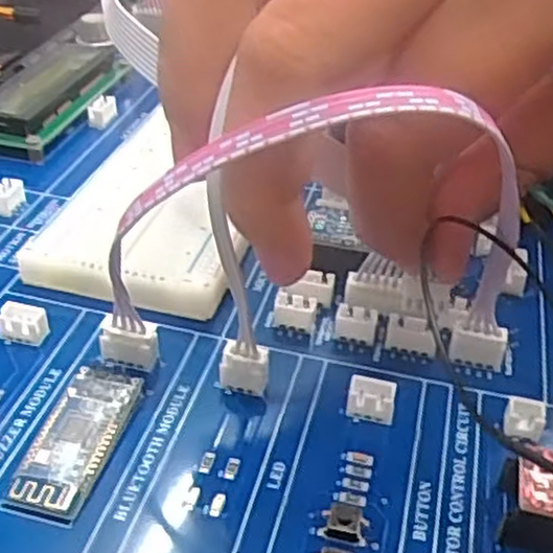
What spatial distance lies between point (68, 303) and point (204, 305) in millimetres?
37

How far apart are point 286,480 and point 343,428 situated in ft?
0.07

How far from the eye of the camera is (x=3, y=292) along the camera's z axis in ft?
0.67

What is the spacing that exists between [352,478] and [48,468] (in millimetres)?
63

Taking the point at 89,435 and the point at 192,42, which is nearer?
the point at 192,42

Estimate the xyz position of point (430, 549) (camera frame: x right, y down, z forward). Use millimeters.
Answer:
(30, 53, 149)

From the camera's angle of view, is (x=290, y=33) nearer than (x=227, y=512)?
Yes

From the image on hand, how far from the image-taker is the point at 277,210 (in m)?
0.14

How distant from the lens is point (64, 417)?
16.5 cm

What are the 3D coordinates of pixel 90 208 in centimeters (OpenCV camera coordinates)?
(-5.4, -2.0, 22.1)

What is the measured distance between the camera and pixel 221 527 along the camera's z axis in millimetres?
150

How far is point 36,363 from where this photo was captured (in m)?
0.18

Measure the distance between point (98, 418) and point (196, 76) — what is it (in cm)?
7.7

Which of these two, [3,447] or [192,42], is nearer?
[192,42]

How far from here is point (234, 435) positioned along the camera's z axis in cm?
17.0

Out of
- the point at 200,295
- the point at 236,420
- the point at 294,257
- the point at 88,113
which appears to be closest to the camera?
the point at 294,257

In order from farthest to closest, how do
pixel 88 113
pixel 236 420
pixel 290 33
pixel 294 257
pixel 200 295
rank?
1. pixel 88 113
2. pixel 200 295
3. pixel 236 420
4. pixel 294 257
5. pixel 290 33

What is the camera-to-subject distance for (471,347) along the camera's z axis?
0.19 metres

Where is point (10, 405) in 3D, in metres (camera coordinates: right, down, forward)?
(-0.060, 0.029, 0.173)

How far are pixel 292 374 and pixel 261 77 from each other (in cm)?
8.2

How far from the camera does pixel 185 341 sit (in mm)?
195

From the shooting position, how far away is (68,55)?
1.009ft

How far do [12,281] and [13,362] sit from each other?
31mm
